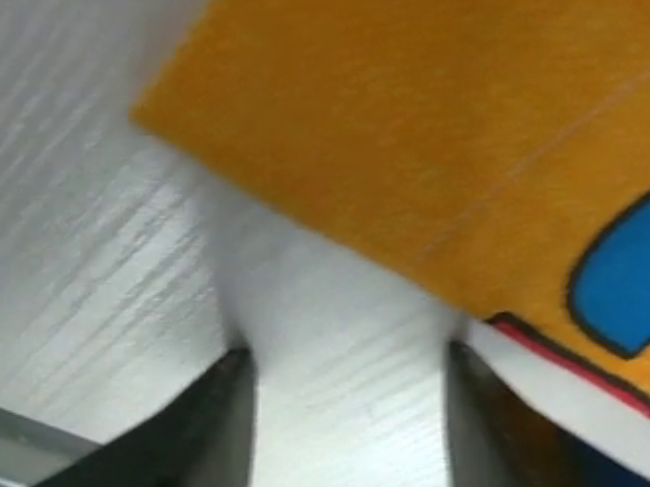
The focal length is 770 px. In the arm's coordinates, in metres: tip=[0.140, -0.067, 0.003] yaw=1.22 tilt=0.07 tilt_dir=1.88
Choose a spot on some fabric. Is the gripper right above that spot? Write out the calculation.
Fabric: at (603, 55)
Spot straight below the gripper: (346, 361)
Gap right in the picture ≈ 0.032 m
Gap up in the picture ≈ 0.070 m
Picture right, in the arm's axes = (cos(yaw), sin(yaw)) = (cos(1.22), sin(1.22)) = (0.344, 0.939)
Picture up, in the arm's axes = (-sin(yaw), cos(yaw)) = (-0.939, 0.344)
Move = gap right · picture right + gap up · picture up = 0.032 · (0.344, 0.939) + 0.070 · (-0.939, 0.344) = (-0.055, 0.054) m
New position = tip + move = (0.140, -0.067) + (-0.055, 0.054) = (0.085, -0.013) m
Length of the move = √((-0.055)² + 0.054²) = 0.077 m
Lined up (within 0.02 m)? 0.077 ≥ 0.02, so no
